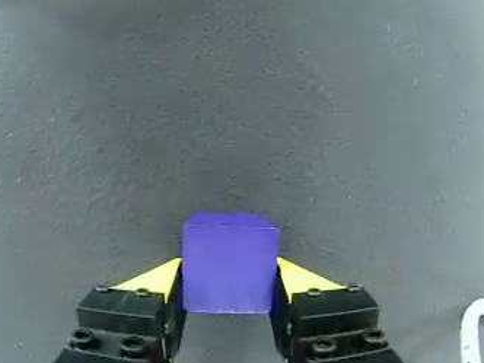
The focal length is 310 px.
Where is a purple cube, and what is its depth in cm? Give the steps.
Pixel: (231, 248)
Endpoints: (182, 263), (276, 263)
Apparent size = 276 − 182 = 94 px
True size ≈ 2.9 cm
Distance = focal length × true size ÷ apparent size = 310 × 2.9 ÷ 94 = 9.6 cm
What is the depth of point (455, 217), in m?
0.124
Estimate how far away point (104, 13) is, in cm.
12.9
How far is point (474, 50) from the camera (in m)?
0.130
